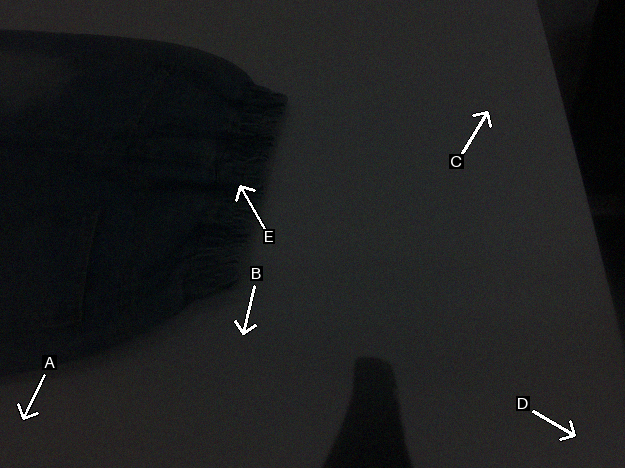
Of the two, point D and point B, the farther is point B.
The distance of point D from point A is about 37 centimeters.
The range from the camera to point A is 42 centimeters.
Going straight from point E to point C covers 23 centimeters.
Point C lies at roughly 53 centimeters from the camera.
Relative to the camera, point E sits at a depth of 50 centimeters.
